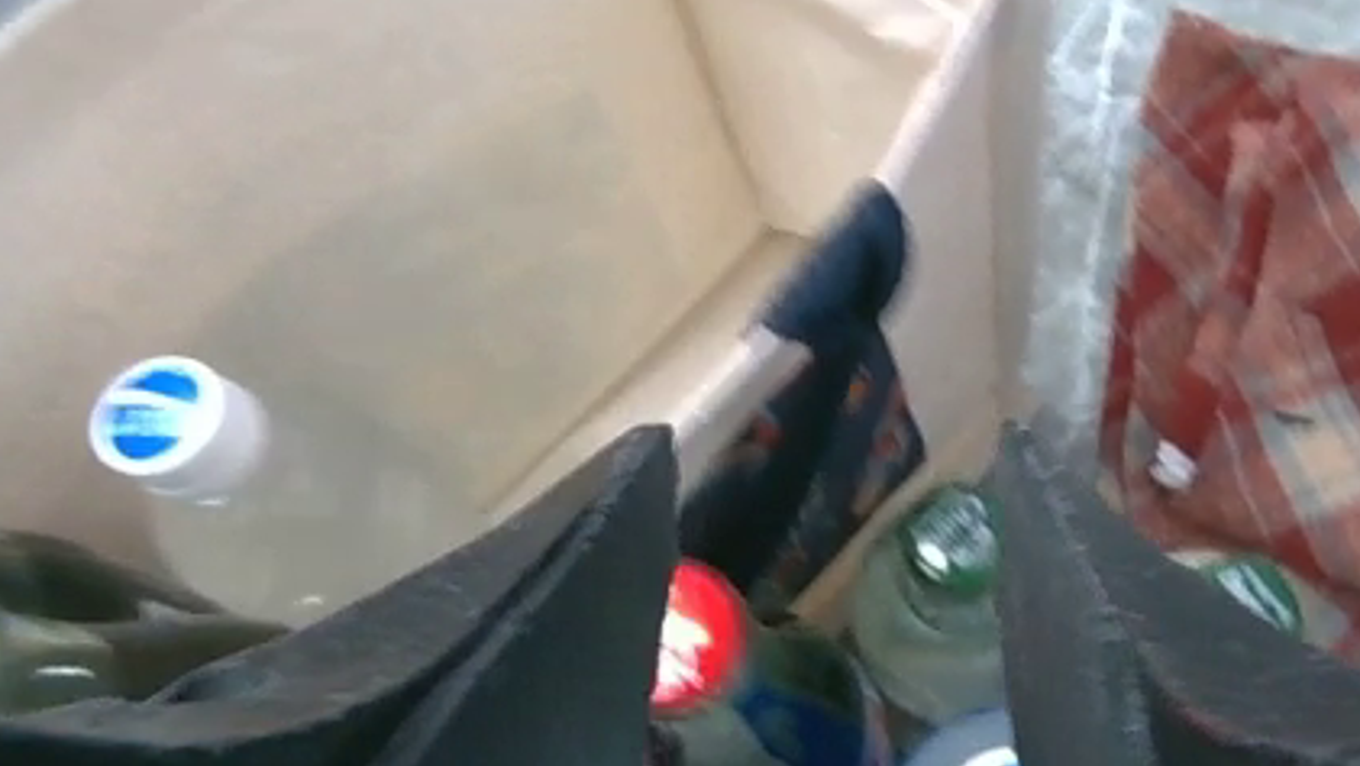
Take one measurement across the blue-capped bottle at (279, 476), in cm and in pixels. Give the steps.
True size ≈ 5.6 cm
Endpoints: (198, 587), (332, 405)
Size in the image = √((332 - 198)² + (587 - 405)²) = 226 px
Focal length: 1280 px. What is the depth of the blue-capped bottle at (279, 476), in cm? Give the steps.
Distance from the camera = focal length · true size / size in the image = 1280 · 5.6 / 226 = 31.7 cm
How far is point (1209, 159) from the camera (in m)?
0.527
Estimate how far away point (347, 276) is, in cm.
39.5
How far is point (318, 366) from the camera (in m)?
0.406
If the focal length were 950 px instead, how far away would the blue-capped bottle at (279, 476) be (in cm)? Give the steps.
Distance from the camera = focal length · true size / size in the image = 950 · 5.6 / 226 = 23.5 cm
